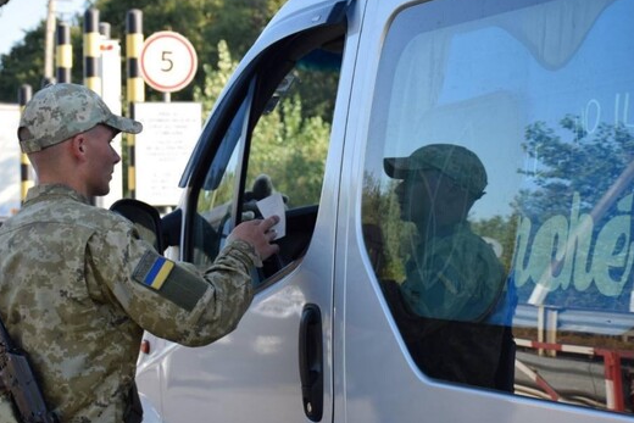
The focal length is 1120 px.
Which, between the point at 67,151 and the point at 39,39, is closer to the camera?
the point at 67,151

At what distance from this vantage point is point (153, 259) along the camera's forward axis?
101 inches

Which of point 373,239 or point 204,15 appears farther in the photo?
point 204,15

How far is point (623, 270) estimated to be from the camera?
1.96 meters

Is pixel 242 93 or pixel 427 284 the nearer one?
pixel 427 284

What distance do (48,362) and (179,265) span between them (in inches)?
15.3

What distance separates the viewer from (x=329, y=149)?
2.73m

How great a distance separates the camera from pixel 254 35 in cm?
4032

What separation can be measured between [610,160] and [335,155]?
85 centimetres

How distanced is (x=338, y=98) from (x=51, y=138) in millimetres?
700

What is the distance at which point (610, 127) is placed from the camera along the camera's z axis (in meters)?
2.02

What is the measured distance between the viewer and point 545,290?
2118mm

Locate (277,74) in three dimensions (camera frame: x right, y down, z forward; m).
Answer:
(-0.12, -0.41, 3.34)

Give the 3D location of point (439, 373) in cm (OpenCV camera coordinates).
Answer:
(25, 33, 232)

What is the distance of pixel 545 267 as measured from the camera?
213 cm

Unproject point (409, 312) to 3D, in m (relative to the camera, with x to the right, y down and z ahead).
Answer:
(0.20, 0.22, 2.44)

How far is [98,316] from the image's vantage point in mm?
2647

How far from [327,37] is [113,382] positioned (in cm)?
111

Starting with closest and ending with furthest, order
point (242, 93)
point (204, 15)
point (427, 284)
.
point (427, 284) < point (242, 93) < point (204, 15)

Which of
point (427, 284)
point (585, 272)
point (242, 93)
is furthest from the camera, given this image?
point (242, 93)

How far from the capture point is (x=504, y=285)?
2.23m

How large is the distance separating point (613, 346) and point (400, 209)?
2.34 ft

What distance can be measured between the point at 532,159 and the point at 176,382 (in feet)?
5.41
